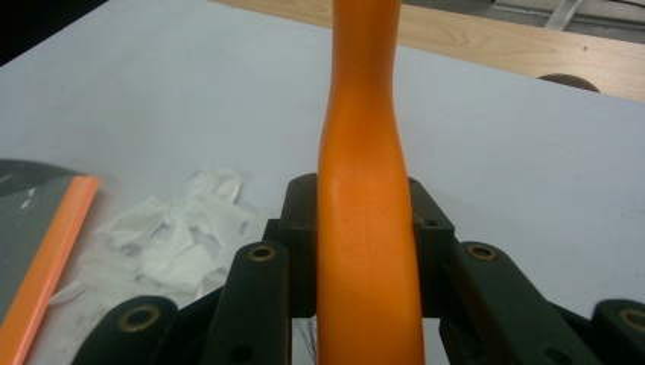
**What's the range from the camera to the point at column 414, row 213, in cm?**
It's about 8.2 cm away.

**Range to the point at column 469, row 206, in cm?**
19.4 cm or so.

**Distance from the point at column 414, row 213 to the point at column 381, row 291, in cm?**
I'd say 2.3 cm.

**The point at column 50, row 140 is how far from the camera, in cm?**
About 29.0 cm from the camera.

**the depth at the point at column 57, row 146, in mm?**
It's about 283 mm away.

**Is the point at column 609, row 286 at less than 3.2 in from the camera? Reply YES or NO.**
NO.

